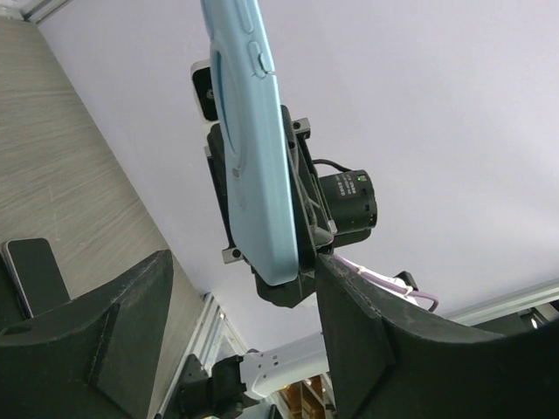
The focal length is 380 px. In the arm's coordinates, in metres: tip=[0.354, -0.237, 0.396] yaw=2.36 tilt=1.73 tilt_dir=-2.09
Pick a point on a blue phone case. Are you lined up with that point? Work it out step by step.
Blue phone case: pixel (242, 65)
Spot straight below the gripper: (241, 256)
Gap right in the image ~ -0.059 m
Gap up in the image ~ 0.016 m
Image right, in the arm's axes = (cos(yaw), sin(yaw)) = (cos(2.36), sin(2.36)) = (-0.710, 0.704)
Image up, in the arm's axes = (-sin(yaw), cos(yaw)) = (-0.704, -0.710)
Move = gap right * image right + gap up * image up = -0.059 * (-0.710, 0.704) + 0.016 * (-0.704, -0.710) = (0.031, -0.053) m
Goal = tip + move = (0.354, -0.237) + (0.031, -0.053) = (0.385, -0.290) m
Distance to move = sqrt(0.031**2 + (-0.053)**2) = 0.061 m
Lined up (within 0.02 m)? 0.061 >= 0.02, so no
